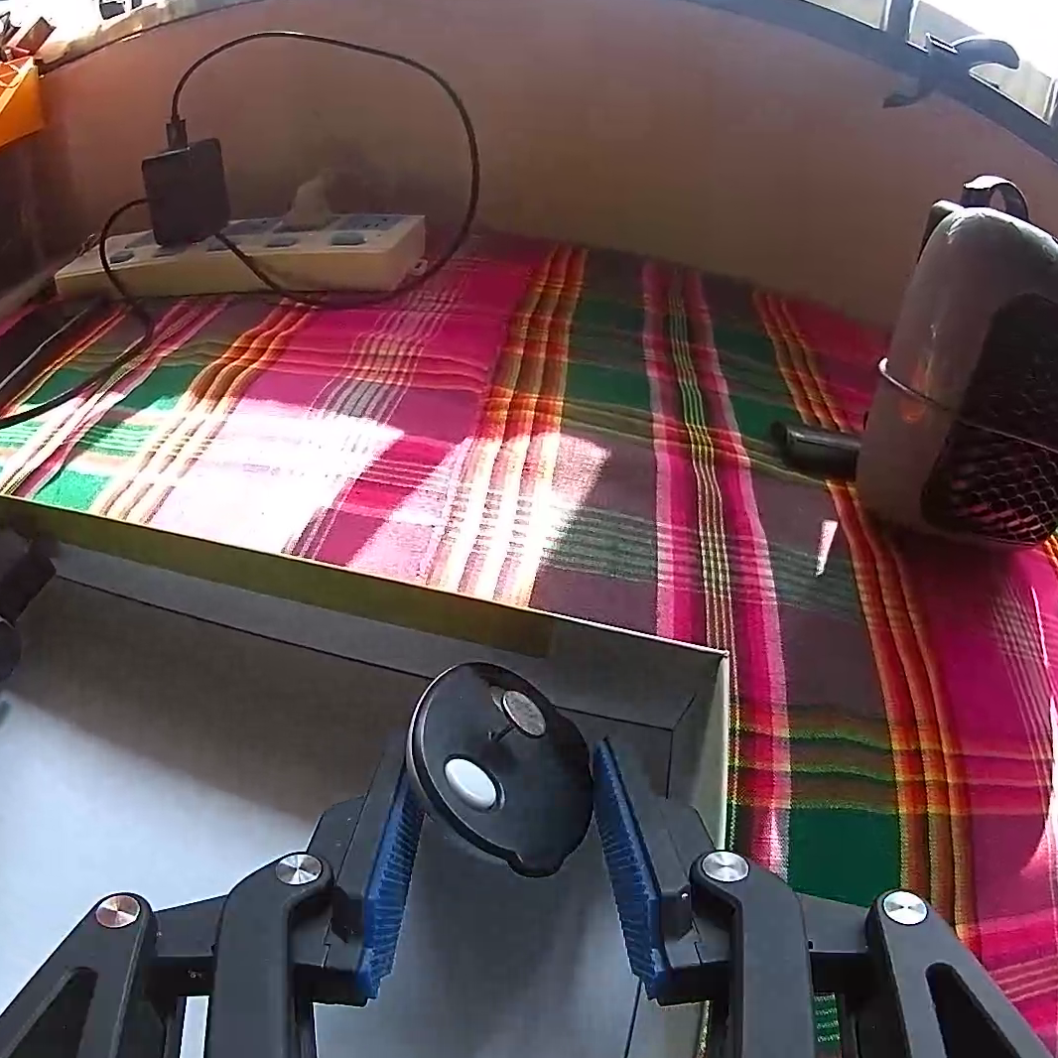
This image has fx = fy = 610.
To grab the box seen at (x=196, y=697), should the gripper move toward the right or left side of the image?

left

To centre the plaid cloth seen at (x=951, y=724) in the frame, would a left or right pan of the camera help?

right

